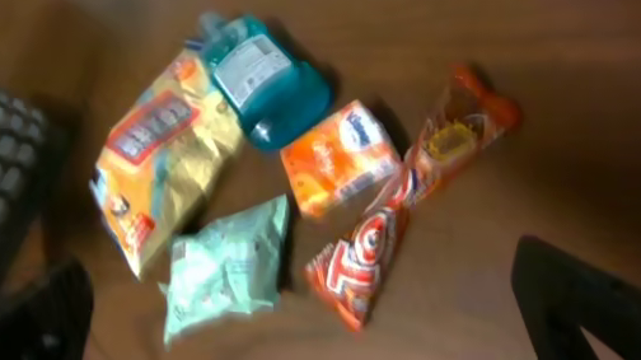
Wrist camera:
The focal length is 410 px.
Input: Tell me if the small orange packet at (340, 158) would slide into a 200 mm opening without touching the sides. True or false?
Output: true
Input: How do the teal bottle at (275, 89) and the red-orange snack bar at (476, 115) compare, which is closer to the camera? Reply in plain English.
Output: The closer one is the red-orange snack bar.
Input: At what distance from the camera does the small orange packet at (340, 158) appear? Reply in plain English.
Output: 278 mm from the camera.
